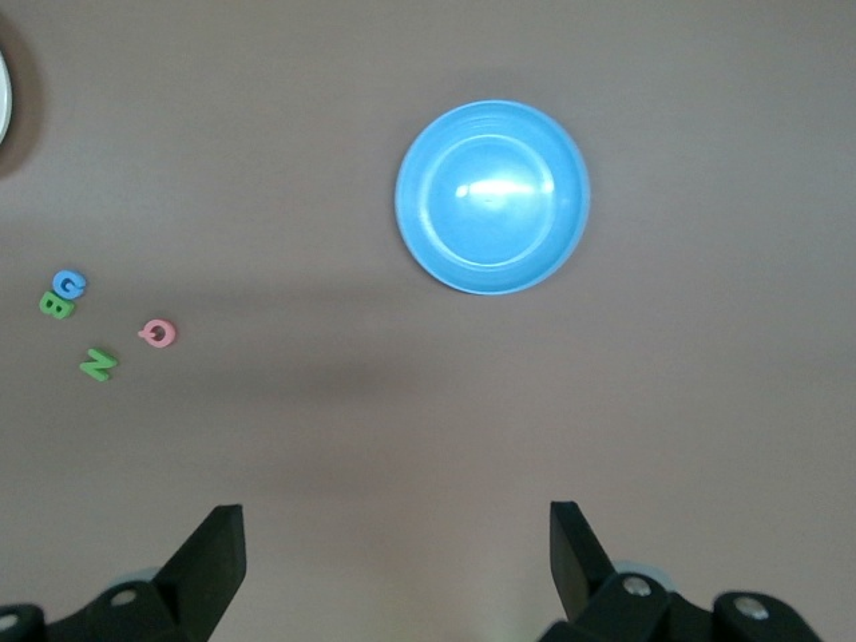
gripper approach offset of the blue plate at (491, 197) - 41 cm.
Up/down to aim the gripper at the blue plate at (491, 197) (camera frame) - Up.
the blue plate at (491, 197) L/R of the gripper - Right.
